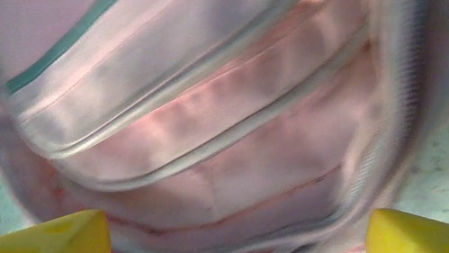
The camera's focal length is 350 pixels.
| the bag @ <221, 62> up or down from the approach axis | up |
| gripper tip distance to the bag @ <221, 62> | 2.9 in |
